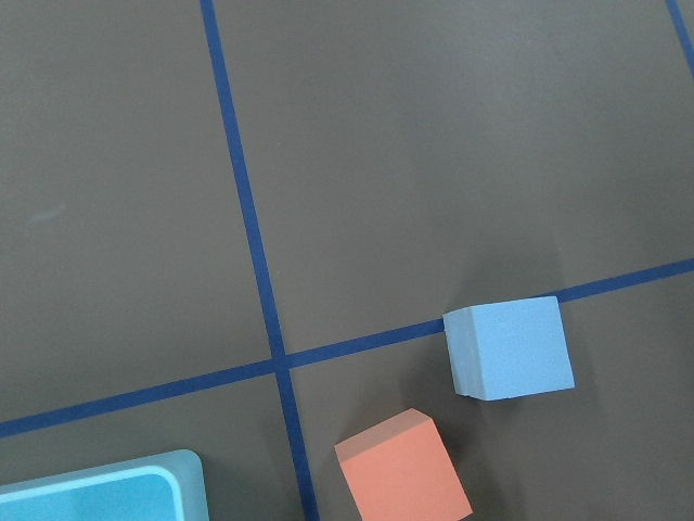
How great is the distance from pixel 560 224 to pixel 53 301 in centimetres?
38.3

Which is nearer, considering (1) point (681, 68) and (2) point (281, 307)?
(2) point (281, 307)

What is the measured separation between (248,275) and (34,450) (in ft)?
0.604

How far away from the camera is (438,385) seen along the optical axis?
0.371 metres

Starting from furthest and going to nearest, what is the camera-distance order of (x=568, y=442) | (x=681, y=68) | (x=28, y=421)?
1. (x=681, y=68)
2. (x=568, y=442)
3. (x=28, y=421)

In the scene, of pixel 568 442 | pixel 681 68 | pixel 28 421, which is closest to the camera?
pixel 28 421

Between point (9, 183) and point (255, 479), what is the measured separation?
0.275 metres

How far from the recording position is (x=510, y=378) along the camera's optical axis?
0.316 meters

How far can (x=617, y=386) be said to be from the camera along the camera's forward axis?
384 millimetres

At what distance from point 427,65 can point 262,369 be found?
0.274 m

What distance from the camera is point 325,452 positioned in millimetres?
355

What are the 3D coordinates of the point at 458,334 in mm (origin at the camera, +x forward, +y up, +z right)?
(352, -50, 78)

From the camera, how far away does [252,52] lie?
15.67 inches

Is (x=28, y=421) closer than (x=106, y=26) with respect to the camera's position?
Yes

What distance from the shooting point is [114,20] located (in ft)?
1.284

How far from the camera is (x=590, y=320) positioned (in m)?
0.391

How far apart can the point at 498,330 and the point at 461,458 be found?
0.108 metres

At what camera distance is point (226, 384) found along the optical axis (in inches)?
14.01

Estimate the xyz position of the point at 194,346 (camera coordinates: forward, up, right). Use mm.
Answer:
(358, -60, -108)

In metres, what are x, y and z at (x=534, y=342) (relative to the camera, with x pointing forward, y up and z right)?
(0.321, -0.051, 0.119)

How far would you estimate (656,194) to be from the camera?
41.3 centimetres

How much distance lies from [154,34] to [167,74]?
0.035 metres

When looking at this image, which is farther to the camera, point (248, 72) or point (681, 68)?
point (681, 68)
